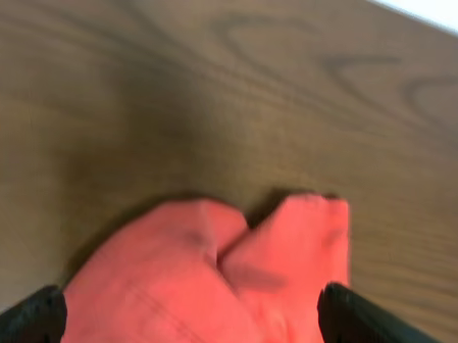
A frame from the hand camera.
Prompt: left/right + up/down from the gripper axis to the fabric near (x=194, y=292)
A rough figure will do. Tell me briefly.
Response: You'd move 2 millimeters to the right and 78 millimeters down.

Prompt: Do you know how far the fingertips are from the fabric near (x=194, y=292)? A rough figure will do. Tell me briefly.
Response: 115 millimeters away.

